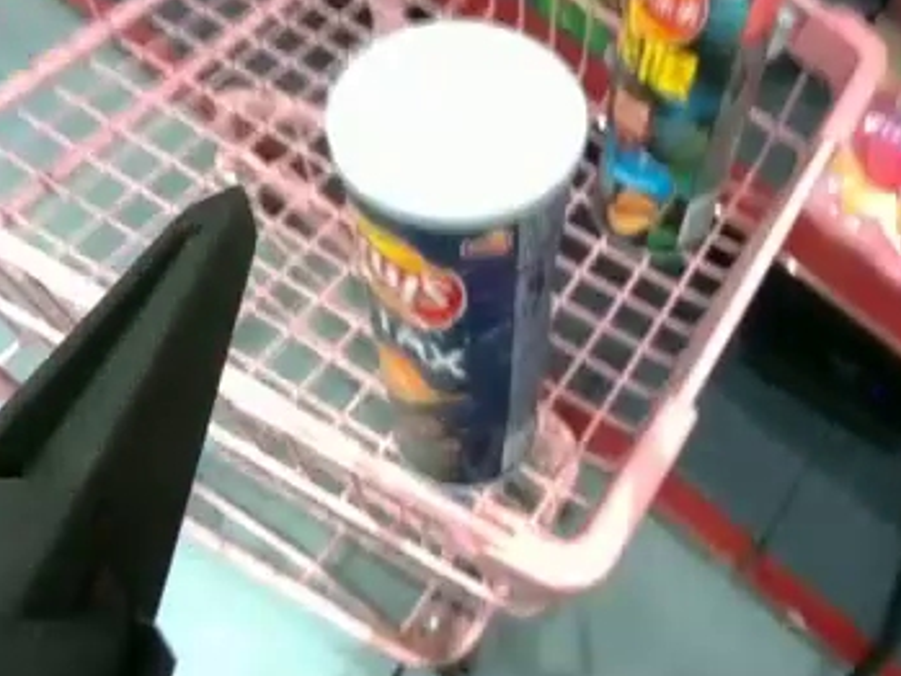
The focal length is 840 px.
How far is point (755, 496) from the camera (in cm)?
93.9
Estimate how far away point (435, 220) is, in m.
0.202
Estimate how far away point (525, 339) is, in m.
0.264
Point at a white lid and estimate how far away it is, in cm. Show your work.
Pixel: (458, 104)
Edge pixels: (326, 123), (584, 123)
Size in pixels = 584 - 326 = 258 px
Physical size: about 6.6 cm
Distance = focal length * physical size / size in pixels = 840 * 6.6 / 258 = 21.5 cm
